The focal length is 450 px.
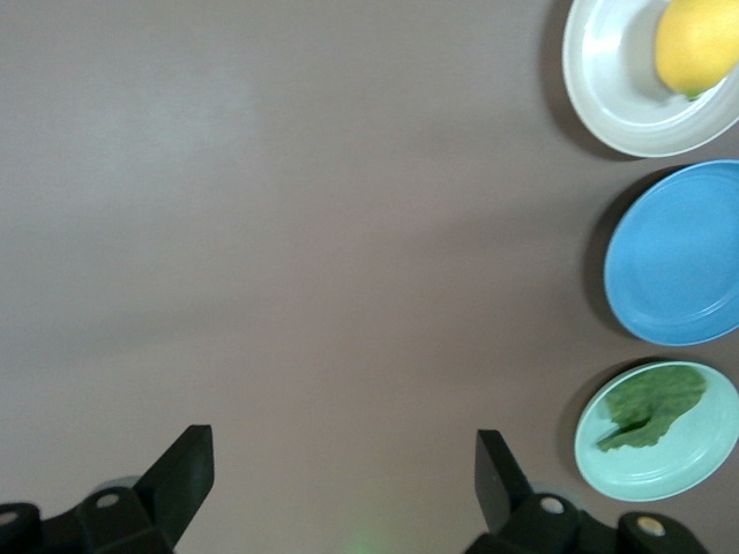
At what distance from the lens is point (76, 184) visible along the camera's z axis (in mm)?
427

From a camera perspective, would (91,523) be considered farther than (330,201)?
No

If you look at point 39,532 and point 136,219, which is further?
point 136,219

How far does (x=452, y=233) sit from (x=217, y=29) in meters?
0.287

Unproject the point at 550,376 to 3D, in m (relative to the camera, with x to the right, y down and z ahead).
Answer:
(0.207, 0.111, 0.521)

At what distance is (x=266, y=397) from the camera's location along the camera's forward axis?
1.685ft

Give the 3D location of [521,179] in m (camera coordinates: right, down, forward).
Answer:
(0.148, -0.102, 0.445)

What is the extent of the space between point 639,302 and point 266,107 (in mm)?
436

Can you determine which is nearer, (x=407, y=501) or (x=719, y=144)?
(x=719, y=144)

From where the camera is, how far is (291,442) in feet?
1.756

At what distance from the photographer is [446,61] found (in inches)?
16.04

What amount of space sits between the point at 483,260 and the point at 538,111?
15.4cm

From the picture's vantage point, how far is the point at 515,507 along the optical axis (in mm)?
112

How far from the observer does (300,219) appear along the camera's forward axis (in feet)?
1.471

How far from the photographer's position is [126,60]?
1.296 feet

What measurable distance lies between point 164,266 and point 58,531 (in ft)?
1.287

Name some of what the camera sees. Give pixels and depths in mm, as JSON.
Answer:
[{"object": "lemon", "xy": [696, 44], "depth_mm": 356}, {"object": "lettuce", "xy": [652, 404], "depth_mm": 530}]

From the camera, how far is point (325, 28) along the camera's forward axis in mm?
394
